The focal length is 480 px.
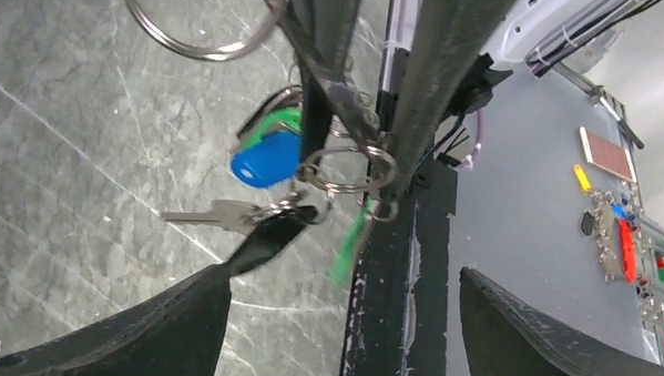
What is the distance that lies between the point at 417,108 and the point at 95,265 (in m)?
0.32

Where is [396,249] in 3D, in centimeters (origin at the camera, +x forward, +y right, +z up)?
(51.2, 7.0, -6.6)

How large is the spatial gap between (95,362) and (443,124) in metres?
0.58

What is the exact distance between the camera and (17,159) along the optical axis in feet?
1.23

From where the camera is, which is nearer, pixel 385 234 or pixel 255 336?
pixel 255 336

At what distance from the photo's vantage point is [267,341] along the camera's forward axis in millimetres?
407

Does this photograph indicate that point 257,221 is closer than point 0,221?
Yes

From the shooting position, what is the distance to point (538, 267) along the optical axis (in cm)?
61.7

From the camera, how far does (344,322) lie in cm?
45.0

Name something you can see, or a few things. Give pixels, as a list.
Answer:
- keys (266, 158)

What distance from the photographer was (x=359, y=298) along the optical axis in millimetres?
468

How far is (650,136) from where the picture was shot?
4.298ft

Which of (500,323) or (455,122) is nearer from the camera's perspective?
(500,323)

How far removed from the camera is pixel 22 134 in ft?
1.26

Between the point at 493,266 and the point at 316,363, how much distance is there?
27.0 centimetres

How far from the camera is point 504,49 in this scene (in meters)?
0.45

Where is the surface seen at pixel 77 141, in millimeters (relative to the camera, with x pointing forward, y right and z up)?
(401, -205, 37)
